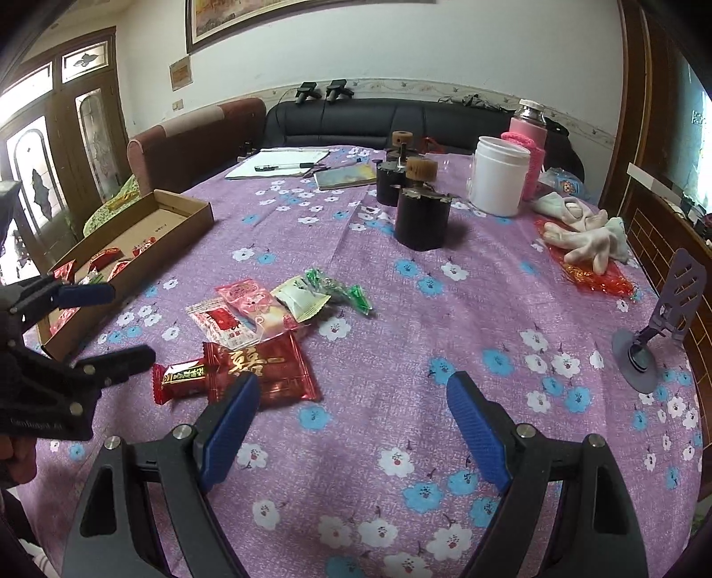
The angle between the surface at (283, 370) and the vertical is 63°.
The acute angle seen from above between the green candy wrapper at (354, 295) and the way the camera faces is 52°.
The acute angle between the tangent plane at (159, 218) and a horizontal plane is 4°.
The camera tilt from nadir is 47°.
